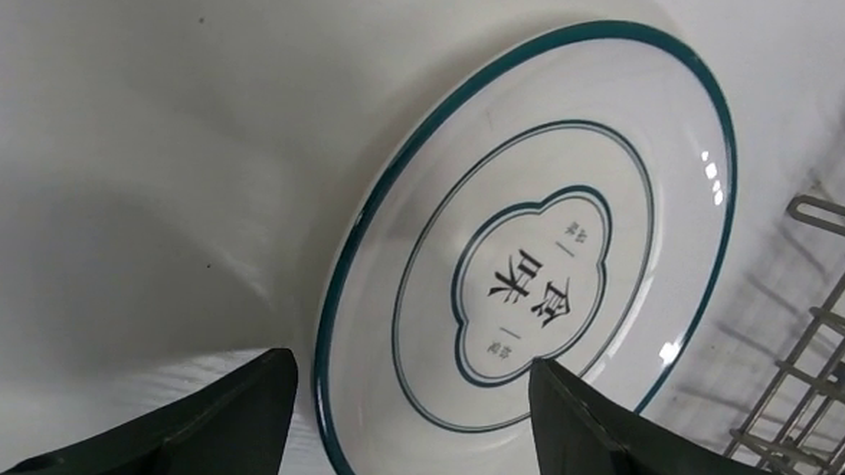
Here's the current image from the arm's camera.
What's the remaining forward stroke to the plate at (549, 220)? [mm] 58 millimetres.
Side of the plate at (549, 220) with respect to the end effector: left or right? Right.
